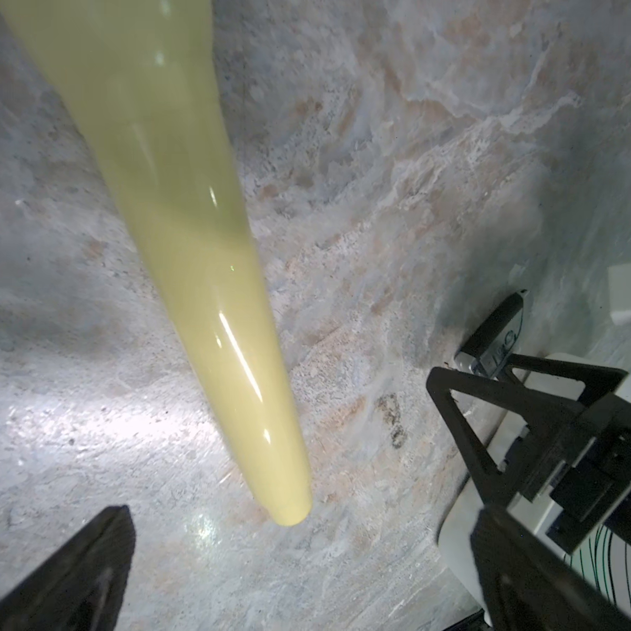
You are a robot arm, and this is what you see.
> Operator check: the yellow cylinder left or right of TCP?
Left!
> How far away along the pointing direction is the yellow cylinder from the gripper fingertips?
Approx. 3.0 centimetres.
> Which direction along the image's vertical axis must the gripper shift to point at the yellow cylinder?
Up.
